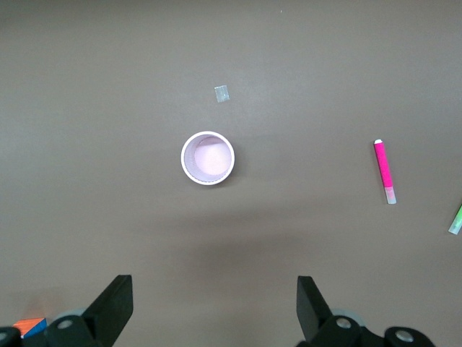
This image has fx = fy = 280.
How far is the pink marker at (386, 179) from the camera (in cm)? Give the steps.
Real size: about 13.4 cm
Opposite edges: (377, 139), (392, 203)
Size in the image = sqrt((392 - 377)^2 + (203 - 139)^2) = 66 px
Depth = focal length * real size / size in the image = 280 * 13.4 / 66 = 56.8 cm
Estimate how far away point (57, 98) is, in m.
0.56
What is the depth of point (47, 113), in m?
0.56
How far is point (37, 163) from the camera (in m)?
0.57
